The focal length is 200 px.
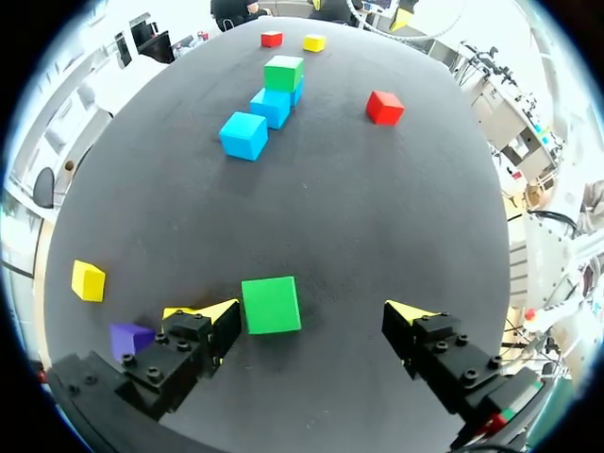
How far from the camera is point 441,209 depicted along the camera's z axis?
0.565 ft

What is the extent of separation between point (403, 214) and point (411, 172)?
55 millimetres

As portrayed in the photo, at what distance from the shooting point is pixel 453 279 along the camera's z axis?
0.150 metres

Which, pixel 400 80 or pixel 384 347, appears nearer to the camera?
pixel 384 347

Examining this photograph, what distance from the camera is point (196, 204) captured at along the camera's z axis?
0.146 m

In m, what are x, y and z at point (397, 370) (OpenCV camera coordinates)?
(0.070, 0.112, 0.120)

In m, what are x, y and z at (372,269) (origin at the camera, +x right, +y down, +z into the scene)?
(0.047, 0.030, 0.145)

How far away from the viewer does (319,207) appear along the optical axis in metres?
0.156

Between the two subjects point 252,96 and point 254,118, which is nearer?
point 254,118

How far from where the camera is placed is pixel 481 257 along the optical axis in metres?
0.162

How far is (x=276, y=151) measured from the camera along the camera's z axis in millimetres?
170

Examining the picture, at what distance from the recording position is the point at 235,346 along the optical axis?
116 mm

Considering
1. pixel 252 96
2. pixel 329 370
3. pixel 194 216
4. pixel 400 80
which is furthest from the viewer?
pixel 400 80

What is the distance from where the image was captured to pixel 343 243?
14.9 cm

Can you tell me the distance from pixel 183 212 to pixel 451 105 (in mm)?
470

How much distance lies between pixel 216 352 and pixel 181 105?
28.3 cm

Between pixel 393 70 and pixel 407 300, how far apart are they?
1.312 ft

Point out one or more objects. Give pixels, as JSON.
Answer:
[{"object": "purple cube", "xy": [131, 337]}, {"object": "yellow cube", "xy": [88, 279]}]
